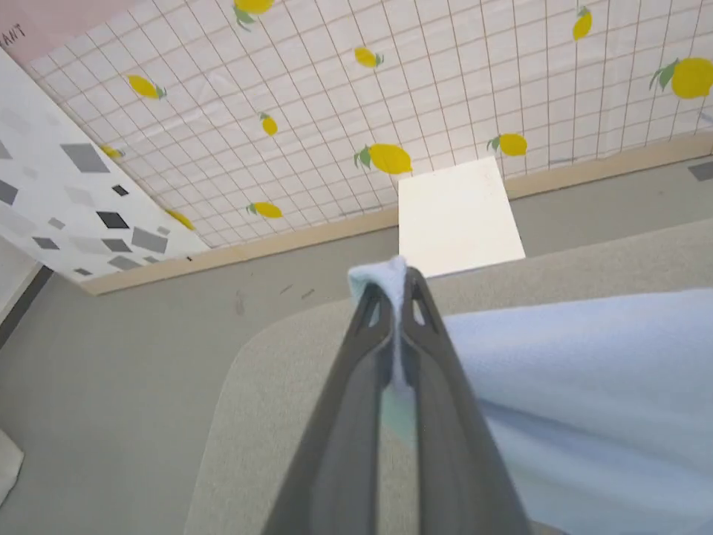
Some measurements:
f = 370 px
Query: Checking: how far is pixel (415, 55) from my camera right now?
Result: around 61.2 cm
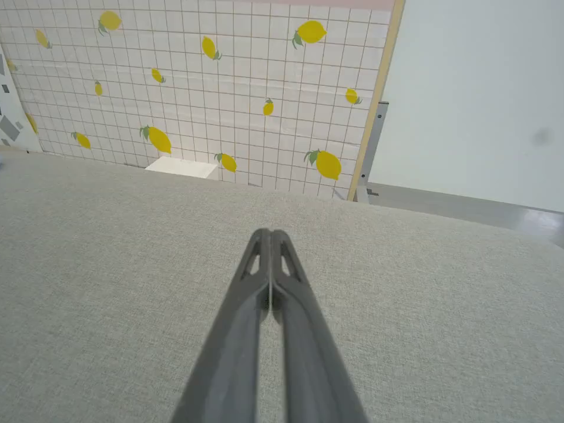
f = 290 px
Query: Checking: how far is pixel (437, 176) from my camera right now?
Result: around 109.8 cm
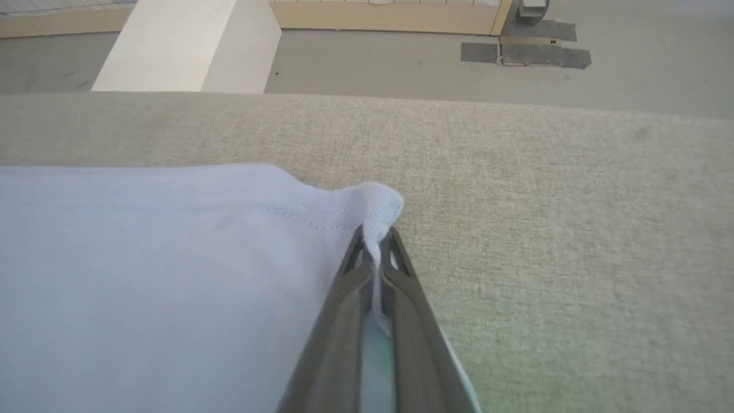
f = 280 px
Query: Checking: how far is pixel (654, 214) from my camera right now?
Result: around 11.1 cm
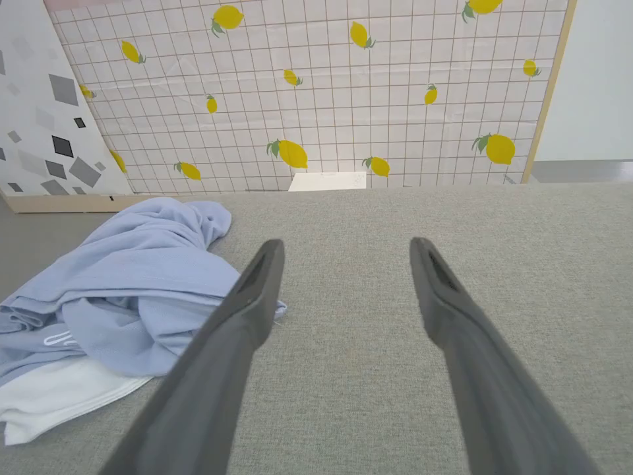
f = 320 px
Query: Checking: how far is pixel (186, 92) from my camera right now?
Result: around 88.1 cm
